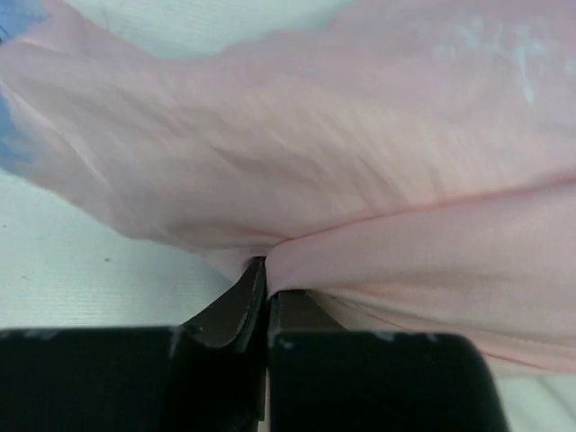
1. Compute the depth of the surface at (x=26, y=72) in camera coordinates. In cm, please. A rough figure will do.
Approximately 21 centimetres
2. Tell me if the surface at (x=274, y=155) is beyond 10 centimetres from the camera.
Yes
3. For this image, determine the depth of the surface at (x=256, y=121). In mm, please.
Approximately 204 millimetres
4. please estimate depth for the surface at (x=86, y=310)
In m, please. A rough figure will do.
Approximately 0.25 metres
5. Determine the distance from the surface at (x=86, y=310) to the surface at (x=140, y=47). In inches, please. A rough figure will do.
Approximately 7 inches
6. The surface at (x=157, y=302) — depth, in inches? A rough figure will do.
Approximately 10 inches
